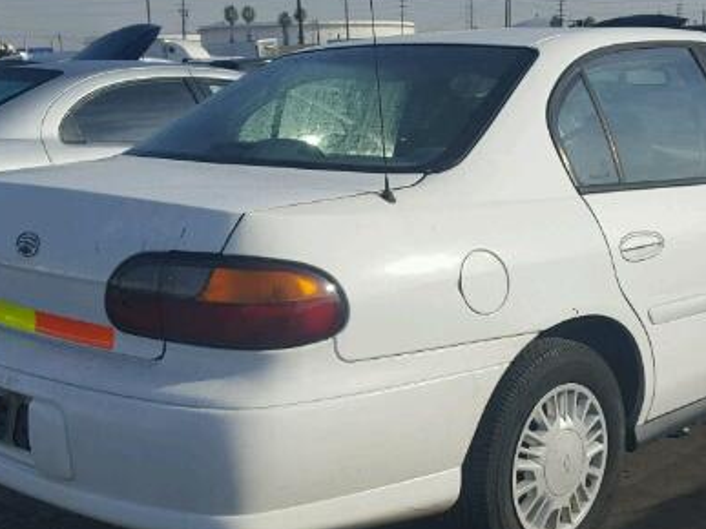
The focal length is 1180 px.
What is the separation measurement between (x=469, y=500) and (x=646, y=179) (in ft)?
3.98

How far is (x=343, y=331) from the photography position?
2.77 metres

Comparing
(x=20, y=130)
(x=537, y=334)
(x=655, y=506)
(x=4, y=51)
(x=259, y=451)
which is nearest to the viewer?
(x=259, y=451)

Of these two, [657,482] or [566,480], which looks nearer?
[566,480]

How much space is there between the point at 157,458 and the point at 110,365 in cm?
28

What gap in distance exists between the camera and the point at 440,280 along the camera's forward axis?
9.64 ft

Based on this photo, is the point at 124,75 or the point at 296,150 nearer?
the point at 296,150

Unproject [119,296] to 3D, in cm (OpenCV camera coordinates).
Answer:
(-55, 8, 287)

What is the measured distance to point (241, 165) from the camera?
3544 mm

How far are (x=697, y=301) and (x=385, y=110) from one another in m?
1.16

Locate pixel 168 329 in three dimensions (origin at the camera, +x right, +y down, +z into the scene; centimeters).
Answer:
(-43, 15, 280)

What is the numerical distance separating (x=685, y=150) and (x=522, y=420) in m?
1.26

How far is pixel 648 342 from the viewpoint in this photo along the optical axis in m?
3.54

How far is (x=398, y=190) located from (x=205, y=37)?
228 feet

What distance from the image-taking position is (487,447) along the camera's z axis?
3084mm

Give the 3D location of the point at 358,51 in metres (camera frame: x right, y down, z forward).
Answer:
(0.02, -0.73, 4.12)

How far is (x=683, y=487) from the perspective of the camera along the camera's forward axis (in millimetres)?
4092

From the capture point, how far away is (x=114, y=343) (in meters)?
2.90

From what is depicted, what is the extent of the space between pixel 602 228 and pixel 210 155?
1.23 meters

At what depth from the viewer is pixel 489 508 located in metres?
3.12

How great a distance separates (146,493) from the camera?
2796mm

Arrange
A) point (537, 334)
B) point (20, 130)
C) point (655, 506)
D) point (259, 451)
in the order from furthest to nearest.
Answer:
1. point (20, 130)
2. point (655, 506)
3. point (537, 334)
4. point (259, 451)

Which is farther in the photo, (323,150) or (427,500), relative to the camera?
(323,150)
